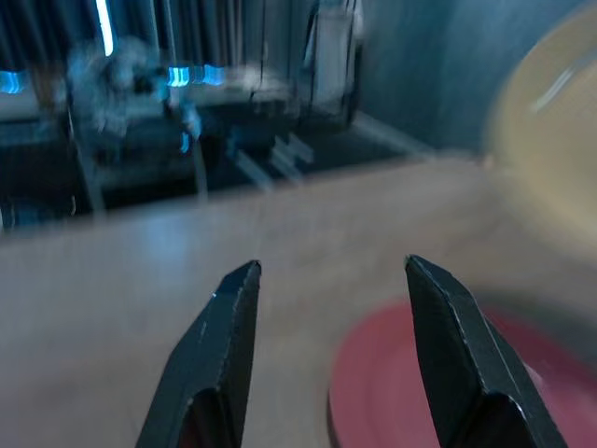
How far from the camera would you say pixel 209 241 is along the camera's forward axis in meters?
0.439

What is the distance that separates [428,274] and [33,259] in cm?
43.3

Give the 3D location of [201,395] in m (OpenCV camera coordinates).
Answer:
(-0.017, 0.029, 0.064)

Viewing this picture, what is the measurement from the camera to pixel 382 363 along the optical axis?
28.9cm

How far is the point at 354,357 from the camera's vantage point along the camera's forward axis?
0.296 meters

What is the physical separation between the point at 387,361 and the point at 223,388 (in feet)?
0.822

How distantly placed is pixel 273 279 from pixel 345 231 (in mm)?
125

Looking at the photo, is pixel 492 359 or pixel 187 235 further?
pixel 187 235

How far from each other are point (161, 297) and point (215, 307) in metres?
0.302

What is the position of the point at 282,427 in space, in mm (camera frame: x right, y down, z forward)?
(-13, 136, 254)

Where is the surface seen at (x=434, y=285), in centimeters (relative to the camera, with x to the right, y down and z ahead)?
(3.0, 1.4, 8.8)

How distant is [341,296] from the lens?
1.222 feet

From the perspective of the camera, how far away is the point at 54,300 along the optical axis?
348mm

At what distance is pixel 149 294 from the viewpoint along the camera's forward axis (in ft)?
1.183

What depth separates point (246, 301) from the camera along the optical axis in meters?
0.090

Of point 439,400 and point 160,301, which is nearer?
point 439,400

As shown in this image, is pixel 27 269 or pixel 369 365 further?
pixel 27 269

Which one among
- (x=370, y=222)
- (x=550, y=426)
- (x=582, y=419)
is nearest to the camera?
(x=550, y=426)

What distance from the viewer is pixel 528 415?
61 millimetres

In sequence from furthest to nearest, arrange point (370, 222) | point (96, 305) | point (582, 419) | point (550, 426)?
point (370, 222) → point (96, 305) → point (582, 419) → point (550, 426)

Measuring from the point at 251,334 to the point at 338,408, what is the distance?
198 millimetres

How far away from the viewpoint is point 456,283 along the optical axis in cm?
8.8

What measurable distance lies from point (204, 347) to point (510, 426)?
0.180ft
